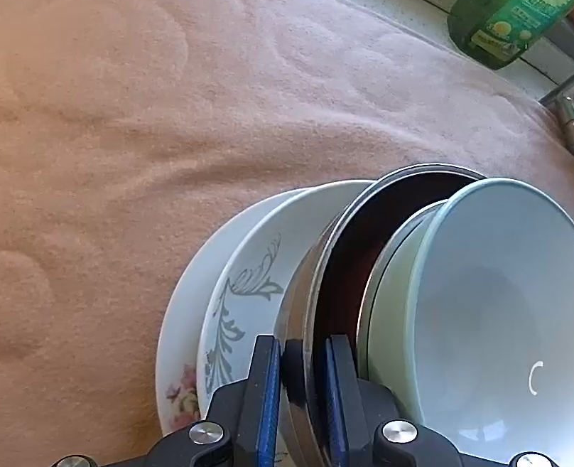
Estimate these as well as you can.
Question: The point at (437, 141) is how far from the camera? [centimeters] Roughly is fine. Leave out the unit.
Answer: 32

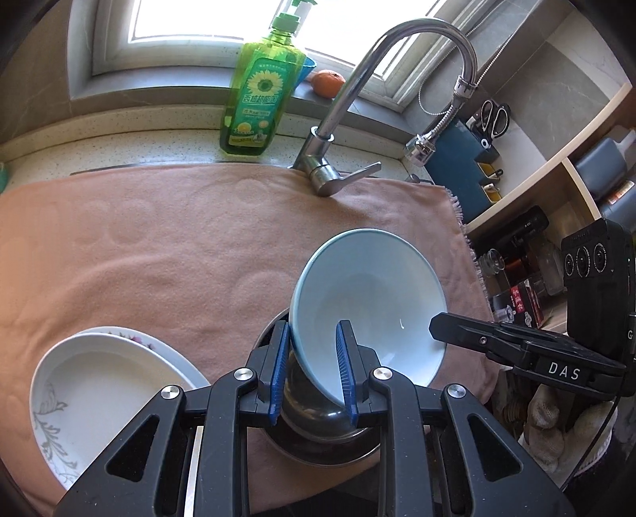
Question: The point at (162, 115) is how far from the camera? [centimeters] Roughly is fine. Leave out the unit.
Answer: 30

